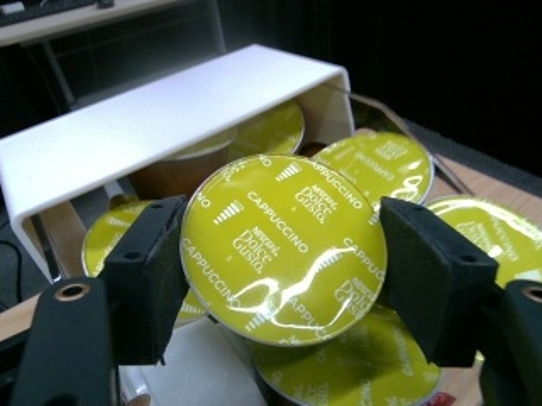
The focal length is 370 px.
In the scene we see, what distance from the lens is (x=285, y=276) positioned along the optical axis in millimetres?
84

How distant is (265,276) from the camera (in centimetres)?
8.4

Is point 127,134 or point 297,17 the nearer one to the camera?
point 127,134

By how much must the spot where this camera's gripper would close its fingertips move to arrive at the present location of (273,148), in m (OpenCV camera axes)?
(-0.001, -0.034, 0.061)

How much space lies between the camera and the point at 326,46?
181.3 centimetres

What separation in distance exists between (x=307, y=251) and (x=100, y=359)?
0.165 feet

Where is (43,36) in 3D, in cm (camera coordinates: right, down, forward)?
(-67.9, -49.8, 104.8)

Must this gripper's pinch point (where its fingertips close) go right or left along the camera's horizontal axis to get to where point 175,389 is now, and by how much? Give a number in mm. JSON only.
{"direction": "left", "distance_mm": 27}

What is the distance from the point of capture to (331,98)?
16.6cm

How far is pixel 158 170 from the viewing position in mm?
134

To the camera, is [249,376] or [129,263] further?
[249,376]

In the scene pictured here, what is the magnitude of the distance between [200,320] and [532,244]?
0.10m

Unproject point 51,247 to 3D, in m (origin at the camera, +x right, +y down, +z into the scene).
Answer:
(-0.066, 0.014, 0.106)

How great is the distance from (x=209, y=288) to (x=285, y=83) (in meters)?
0.10

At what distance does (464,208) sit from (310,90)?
85mm

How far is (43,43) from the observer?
51.55 inches

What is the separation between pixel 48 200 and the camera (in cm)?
10.6

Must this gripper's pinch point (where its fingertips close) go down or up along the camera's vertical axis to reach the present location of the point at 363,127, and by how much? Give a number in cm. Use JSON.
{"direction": "up", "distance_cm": 4.0}

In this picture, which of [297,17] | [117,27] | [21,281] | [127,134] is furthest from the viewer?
[297,17]

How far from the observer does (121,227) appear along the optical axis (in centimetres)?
12.5

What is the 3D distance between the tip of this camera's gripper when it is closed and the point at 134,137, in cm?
6.3

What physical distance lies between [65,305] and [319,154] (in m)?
0.12

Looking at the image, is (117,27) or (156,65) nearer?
(117,27)

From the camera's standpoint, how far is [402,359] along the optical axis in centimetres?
9.7

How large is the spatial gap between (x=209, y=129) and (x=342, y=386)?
0.09 metres

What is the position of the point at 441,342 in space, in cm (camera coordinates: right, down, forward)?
(3.3, 2.7, 7.3)

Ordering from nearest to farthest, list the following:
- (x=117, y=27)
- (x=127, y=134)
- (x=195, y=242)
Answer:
(x=195, y=242) < (x=127, y=134) < (x=117, y=27)
